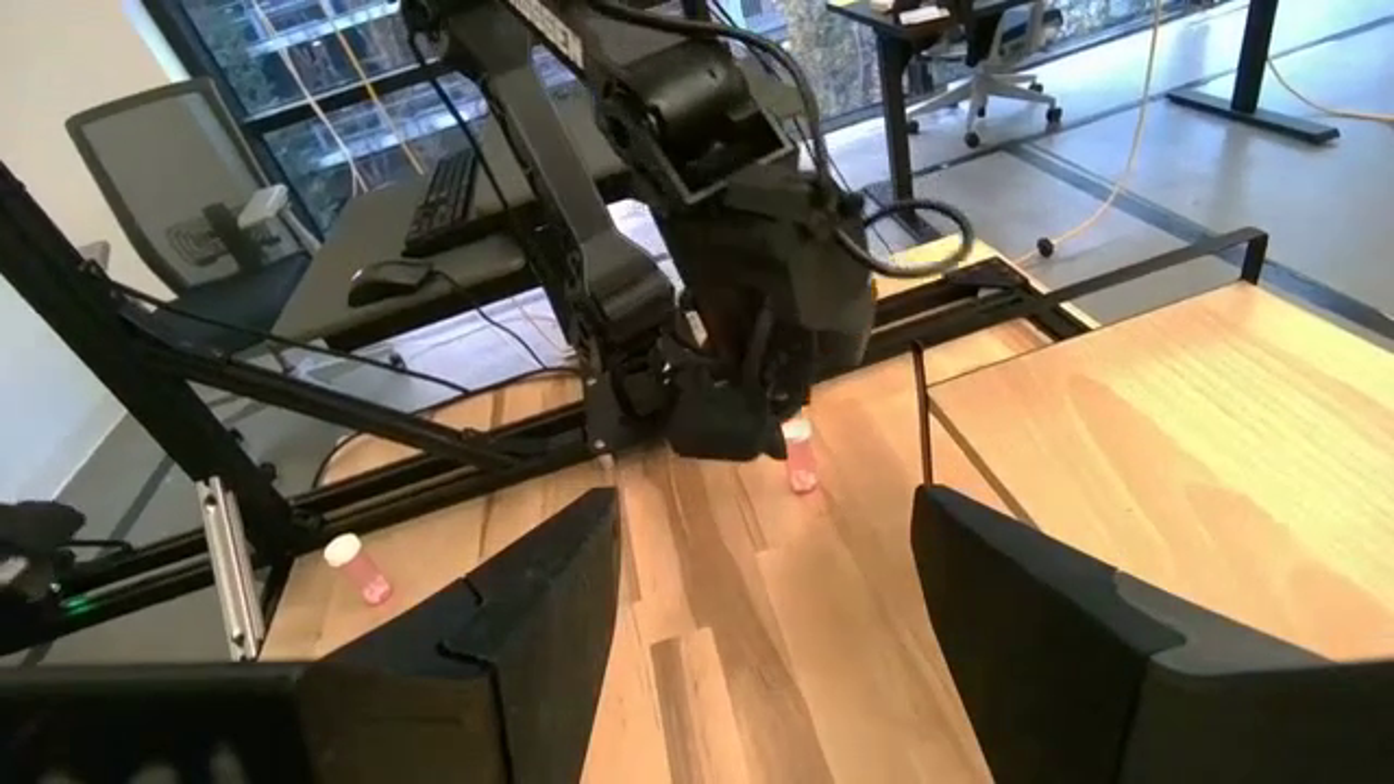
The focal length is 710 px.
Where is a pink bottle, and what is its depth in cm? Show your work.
Location: (345, 556)
Edges: (332, 540), (388, 596)
Size in pixels = √((388 − 332)² + (596 − 540)²) = 79 px
Actual size ≈ 6.5 cm
Distance from the camera = focal length × actual size ÷ size in pixels = 710 × 6.5 ÷ 79 = 58.4 cm
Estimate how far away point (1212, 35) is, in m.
3.34
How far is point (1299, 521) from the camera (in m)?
0.27
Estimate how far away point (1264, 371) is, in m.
0.34
